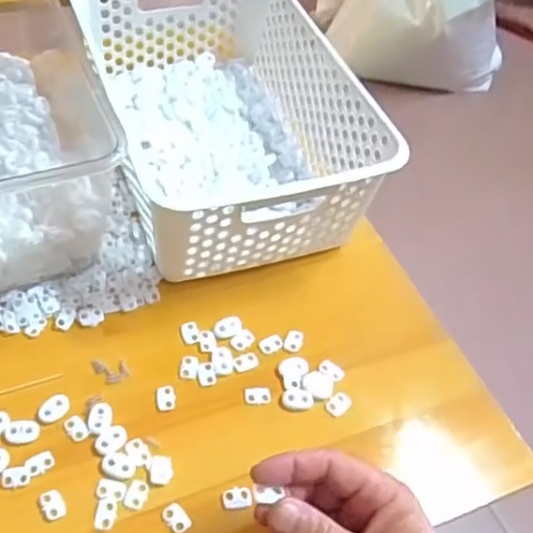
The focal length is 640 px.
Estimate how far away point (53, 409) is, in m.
0.451
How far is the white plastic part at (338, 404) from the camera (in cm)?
47.4
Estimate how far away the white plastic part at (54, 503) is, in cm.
41.4
